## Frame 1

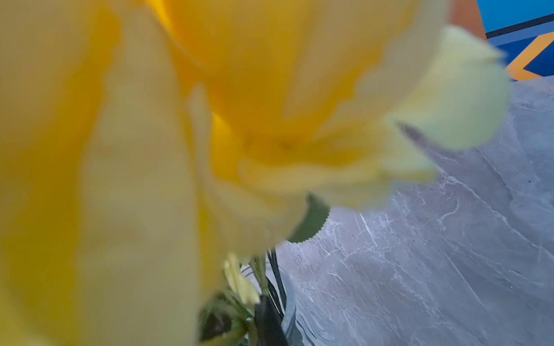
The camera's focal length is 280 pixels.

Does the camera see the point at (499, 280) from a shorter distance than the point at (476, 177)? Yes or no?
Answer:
Yes.
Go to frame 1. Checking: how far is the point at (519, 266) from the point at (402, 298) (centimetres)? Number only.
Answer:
12
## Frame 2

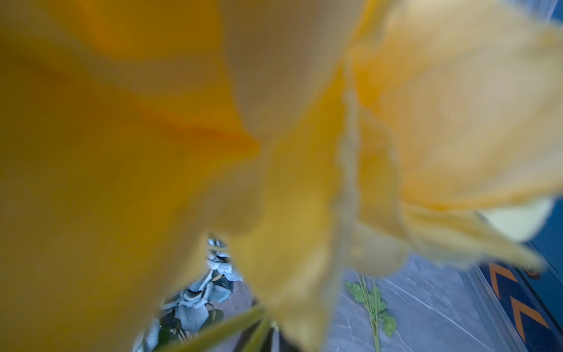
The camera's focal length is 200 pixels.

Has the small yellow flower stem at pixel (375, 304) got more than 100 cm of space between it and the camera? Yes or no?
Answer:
No.
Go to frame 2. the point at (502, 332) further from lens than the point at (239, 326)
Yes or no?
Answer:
Yes.
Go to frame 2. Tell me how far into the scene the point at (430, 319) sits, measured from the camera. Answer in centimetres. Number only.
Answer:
46
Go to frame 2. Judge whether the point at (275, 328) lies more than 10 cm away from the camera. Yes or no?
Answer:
No.
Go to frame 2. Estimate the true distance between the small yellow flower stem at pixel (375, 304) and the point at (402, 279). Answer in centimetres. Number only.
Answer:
11
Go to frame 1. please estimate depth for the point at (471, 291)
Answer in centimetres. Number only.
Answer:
33
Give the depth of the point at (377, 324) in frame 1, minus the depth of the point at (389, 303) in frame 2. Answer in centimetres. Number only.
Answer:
-14
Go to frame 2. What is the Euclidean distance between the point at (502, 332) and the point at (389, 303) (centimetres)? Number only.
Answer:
21
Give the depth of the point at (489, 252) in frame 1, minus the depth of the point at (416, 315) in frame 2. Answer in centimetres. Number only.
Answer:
-12
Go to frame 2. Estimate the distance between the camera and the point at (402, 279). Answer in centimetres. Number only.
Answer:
53
